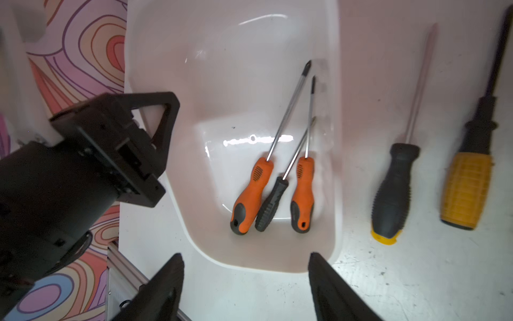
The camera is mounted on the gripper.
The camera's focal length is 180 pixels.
<question>From fingertips to the slim black-handled screwdriver at (x=270, y=204), what's the distance?</question>
<answer>Distance is 12.6 centimeters.</answer>
<question>How far are the fingers' ends from the black-and-yellow screwdriver at (x=392, y=192)?</question>
<answer>That's about 14.7 centimeters.</answer>
<question>Quick one: lateral offset from the jaws to the orange-handled screwdriver at (x=250, y=195)?</question>
<answer>Approximately 0.2 centimeters left.</answer>
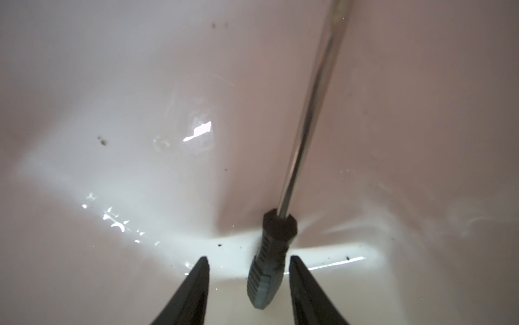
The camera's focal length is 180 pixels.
<question>From fingertips to the screwdriver at (x=273, y=241), what's the distance?</question>
<answer>Distance is 1.7 centimeters.</answer>
